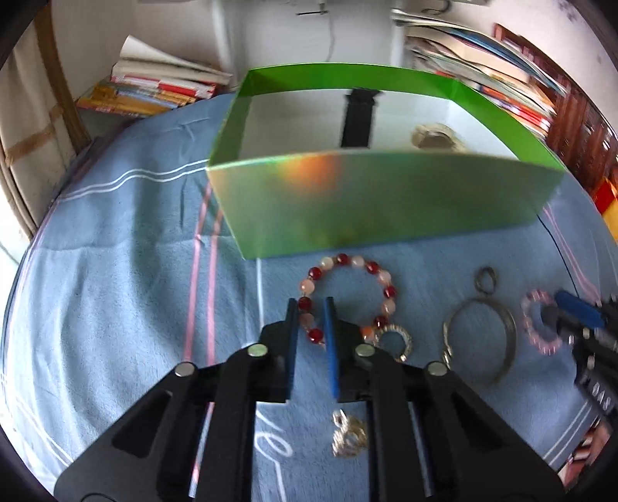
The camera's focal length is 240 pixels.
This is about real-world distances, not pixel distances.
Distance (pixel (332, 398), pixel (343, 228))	0.094 m
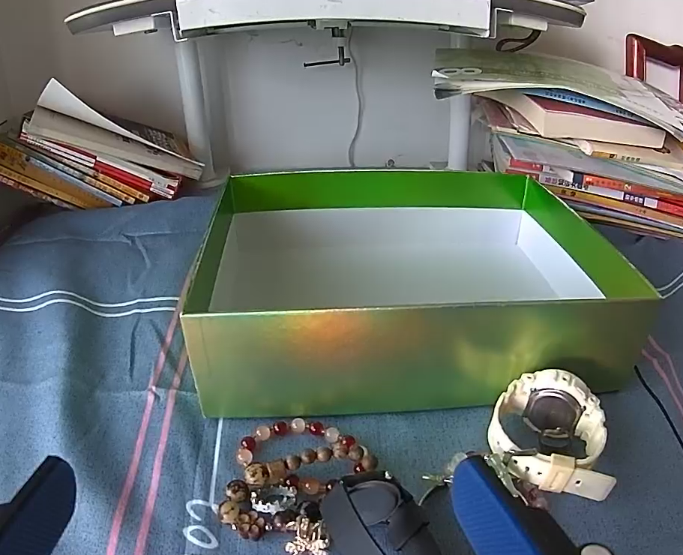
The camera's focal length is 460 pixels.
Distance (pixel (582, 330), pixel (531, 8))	0.279 m
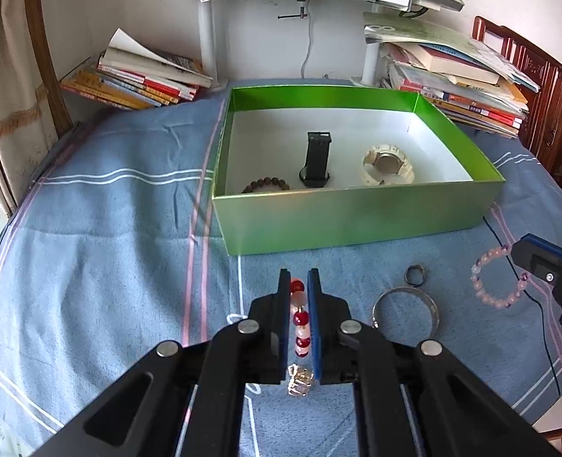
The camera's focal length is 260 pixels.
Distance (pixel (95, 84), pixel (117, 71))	0.070 m
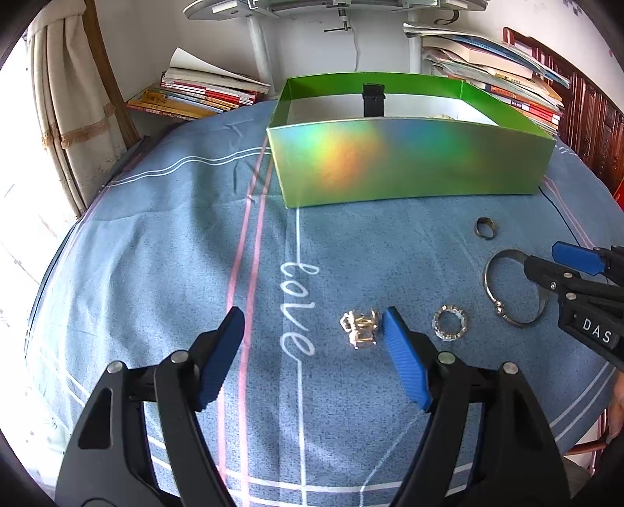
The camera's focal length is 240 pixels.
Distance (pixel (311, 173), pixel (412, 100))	0.255 m
